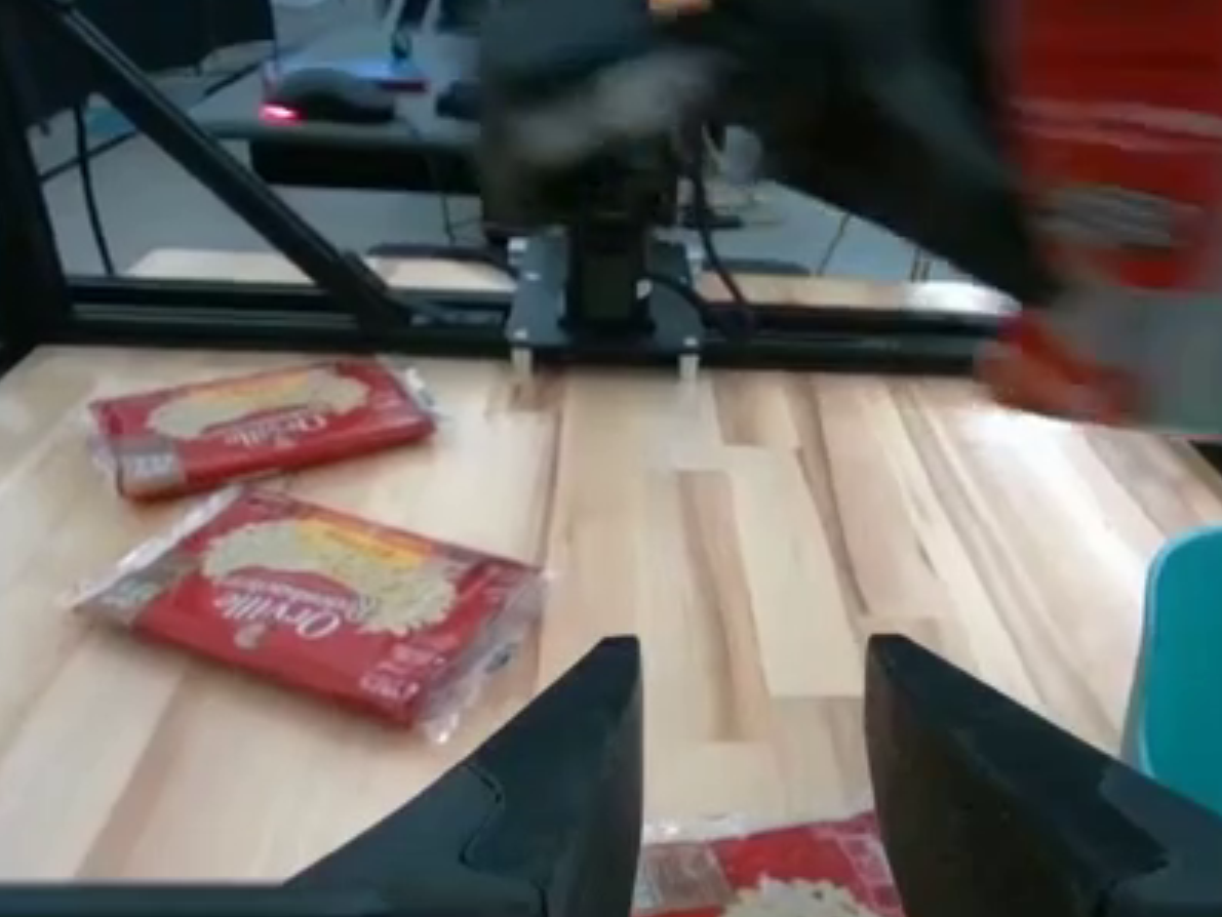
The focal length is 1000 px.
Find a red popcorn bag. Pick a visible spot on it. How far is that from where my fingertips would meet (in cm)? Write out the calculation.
Where the fingertips would meet: at (764, 668), depth ≈ 10.9 cm
Red popcorn bag: at (195, 435), depth ≈ 52.1 cm
Ahead = object depth − fingertip depth = 52.1 − 10.9 = 41.2 cm
Right of the fingertips ≈ -26.0 cm
Down from the fingertips ≈ -5.2 cm
Total distance = √(ahead² + right² + down²) = √(41.2² + (-26.0)² + (-5.2)²) = 49.0 cm
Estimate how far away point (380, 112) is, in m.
0.930
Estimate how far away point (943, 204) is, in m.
0.208
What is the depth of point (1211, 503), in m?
0.561
